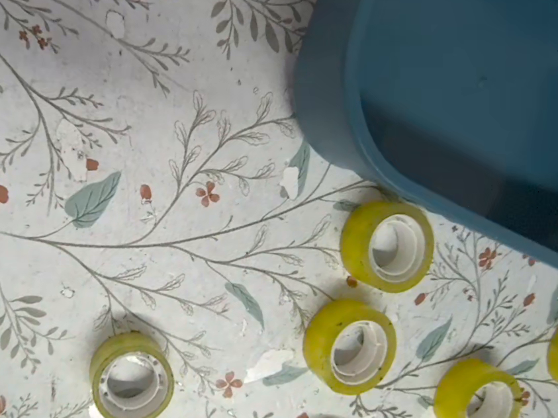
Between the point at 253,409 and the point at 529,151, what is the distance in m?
0.224

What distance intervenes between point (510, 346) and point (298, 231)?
0.182 metres

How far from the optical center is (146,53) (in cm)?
21.1

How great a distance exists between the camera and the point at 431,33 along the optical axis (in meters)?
0.284

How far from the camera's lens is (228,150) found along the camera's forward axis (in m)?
0.237

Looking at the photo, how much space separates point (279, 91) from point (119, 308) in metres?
0.136

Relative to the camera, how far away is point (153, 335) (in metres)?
0.229

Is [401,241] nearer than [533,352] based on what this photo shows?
Yes

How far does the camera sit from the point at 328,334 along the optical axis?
26.2 centimetres

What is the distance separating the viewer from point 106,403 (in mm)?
209

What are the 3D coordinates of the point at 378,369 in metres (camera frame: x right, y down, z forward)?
(0.054, 0.089, 0.279)

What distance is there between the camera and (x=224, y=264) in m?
0.244

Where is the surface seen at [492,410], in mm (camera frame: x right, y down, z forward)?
(133, 125, 329)

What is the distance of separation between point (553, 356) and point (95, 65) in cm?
35.0

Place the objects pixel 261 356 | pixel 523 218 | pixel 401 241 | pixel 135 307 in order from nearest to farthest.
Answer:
pixel 135 307
pixel 261 356
pixel 401 241
pixel 523 218

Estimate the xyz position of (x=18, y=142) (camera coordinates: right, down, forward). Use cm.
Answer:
(-12.1, -3.0, 18.8)

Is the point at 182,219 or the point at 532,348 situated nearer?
the point at 182,219

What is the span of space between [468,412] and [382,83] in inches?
8.17

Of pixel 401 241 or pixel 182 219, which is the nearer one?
pixel 182 219

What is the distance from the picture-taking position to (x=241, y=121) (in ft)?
0.784

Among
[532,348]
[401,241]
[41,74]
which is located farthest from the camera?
[532,348]

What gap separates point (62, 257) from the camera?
0.202 metres

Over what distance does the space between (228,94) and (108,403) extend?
16.2cm
